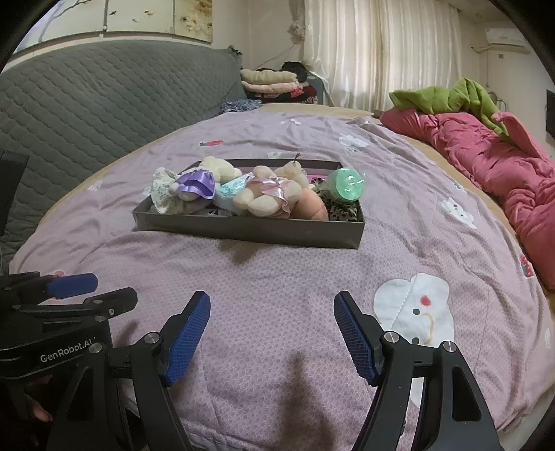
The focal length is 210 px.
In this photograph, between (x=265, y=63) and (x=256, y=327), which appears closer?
(x=256, y=327)

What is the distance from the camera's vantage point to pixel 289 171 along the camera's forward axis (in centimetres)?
24.4

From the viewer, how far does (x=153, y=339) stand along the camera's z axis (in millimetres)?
67

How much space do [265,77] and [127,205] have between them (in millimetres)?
1815

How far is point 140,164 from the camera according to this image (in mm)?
500

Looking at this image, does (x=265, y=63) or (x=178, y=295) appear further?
(x=265, y=63)

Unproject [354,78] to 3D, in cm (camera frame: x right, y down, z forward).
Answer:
(101.5, -200.6, 200.9)

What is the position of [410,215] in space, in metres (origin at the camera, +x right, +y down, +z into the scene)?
(0.215, -0.035, 0.288)

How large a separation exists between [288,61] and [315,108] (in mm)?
1549

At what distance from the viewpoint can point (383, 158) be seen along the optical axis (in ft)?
1.547

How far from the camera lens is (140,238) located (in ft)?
0.823

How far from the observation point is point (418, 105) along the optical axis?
69.4cm

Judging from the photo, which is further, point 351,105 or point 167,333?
point 351,105

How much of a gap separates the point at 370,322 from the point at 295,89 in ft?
6.615

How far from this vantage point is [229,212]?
0.833ft

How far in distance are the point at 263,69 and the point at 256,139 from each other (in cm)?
194.1

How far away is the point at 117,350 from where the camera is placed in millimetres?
60
